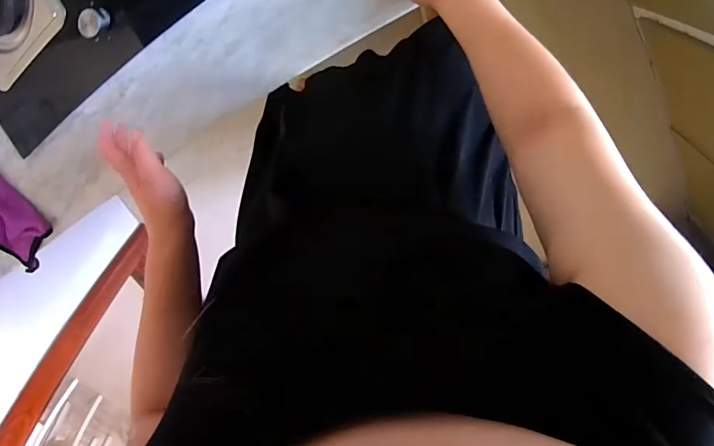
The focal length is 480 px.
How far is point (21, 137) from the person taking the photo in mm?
1662

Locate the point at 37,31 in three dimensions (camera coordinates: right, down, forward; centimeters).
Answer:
(-48.0, -27.0, 54.8)

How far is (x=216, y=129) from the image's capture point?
1417mm

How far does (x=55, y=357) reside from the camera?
3.936ft

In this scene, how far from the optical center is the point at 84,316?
4.261 feet

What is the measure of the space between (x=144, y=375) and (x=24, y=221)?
530 millimetres

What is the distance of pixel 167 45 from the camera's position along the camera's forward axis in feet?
1.882

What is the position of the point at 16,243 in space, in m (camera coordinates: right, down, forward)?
(-0.671, 0.060, 0.767)

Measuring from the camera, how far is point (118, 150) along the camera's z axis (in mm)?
454

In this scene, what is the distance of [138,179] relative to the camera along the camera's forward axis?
43.4cm

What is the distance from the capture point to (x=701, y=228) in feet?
4.708

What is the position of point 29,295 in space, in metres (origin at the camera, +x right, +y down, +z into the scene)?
(-1.397, 0.354, 1.678)

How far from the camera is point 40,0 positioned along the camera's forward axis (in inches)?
20.55
